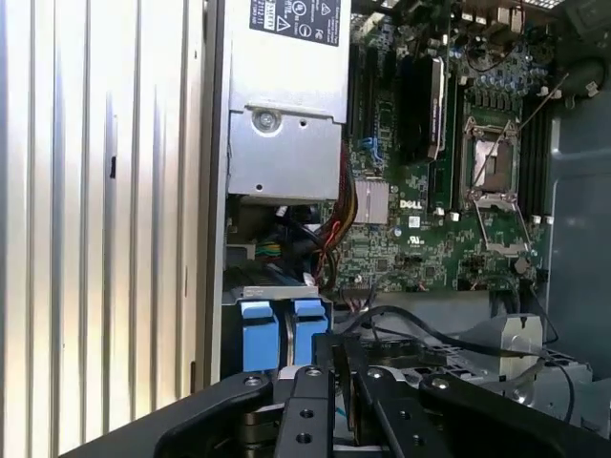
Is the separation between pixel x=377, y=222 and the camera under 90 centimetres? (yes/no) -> Yes
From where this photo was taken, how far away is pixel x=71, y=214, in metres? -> 0.321
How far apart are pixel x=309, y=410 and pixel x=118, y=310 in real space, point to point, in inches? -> 11.8
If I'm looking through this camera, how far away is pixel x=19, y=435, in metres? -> 0.312
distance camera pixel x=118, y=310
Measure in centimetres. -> 33.6
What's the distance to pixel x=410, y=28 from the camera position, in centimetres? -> 38.0
